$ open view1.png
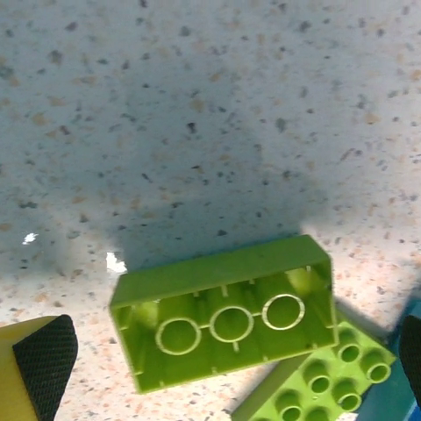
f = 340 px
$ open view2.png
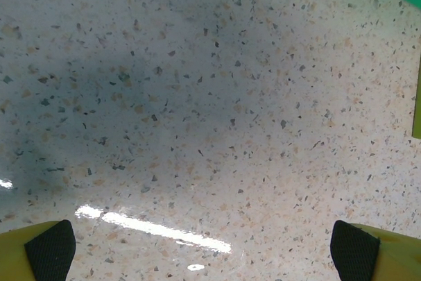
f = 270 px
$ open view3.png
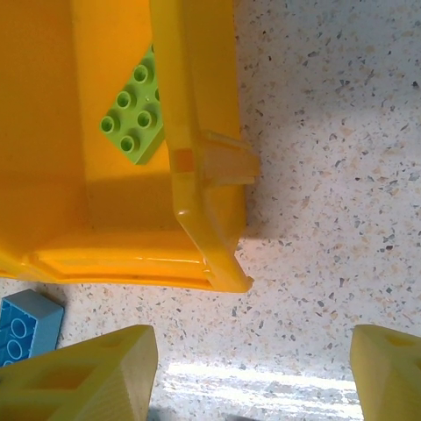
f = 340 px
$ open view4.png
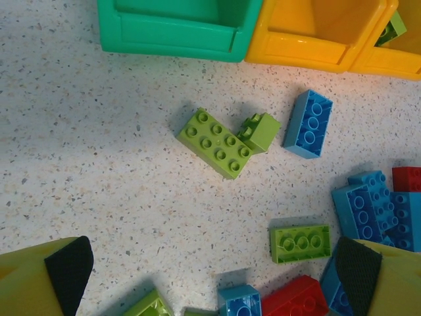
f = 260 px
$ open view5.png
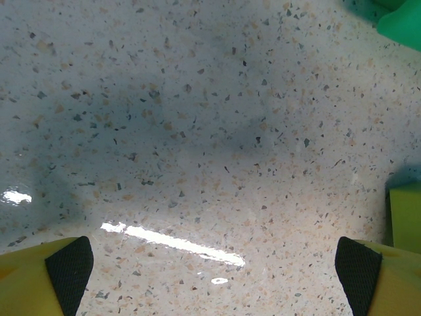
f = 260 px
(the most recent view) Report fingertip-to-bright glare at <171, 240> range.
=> About 3.4 centimeters.
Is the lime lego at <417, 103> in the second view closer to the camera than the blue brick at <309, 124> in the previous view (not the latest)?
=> Yes.
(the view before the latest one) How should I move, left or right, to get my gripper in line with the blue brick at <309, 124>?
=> Right.
